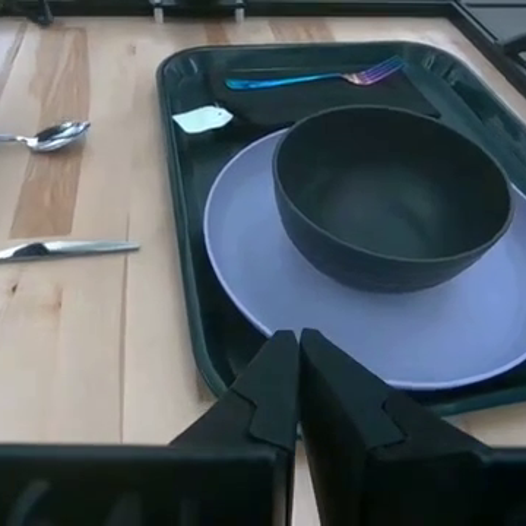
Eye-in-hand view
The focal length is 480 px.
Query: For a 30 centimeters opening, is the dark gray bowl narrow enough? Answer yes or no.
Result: Yes.
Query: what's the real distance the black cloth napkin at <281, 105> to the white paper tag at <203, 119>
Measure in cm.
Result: About 9.2 centimeters.
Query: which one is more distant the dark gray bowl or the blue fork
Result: The blue fork.
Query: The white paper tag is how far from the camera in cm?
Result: About 44.2 centimeters.
